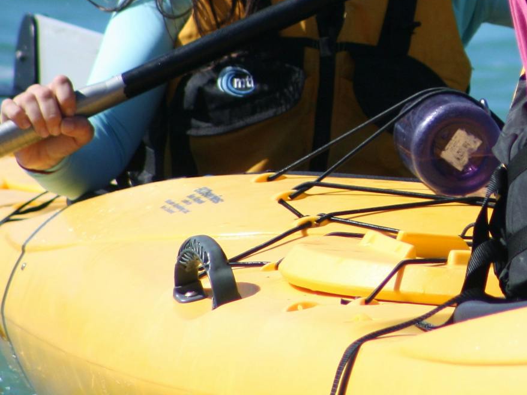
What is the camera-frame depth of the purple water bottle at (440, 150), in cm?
1628.8
